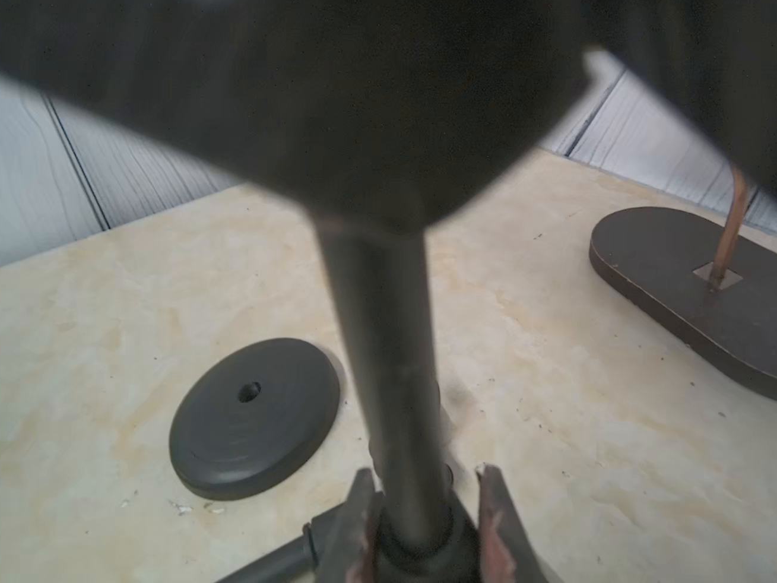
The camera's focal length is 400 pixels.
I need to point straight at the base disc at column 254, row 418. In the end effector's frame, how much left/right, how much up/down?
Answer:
left by 0.117 m, down by 0.120 m
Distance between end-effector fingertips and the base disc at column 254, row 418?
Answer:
around 0.209 m
